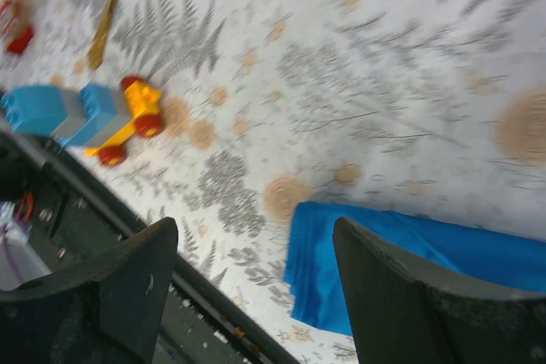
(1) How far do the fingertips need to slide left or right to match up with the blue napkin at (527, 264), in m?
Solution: 0.152 to the right
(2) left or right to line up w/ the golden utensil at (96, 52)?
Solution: left
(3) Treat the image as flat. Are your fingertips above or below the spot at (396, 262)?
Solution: above
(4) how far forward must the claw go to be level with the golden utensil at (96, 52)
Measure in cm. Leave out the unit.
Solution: 28.6
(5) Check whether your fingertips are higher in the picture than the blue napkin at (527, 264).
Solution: yes
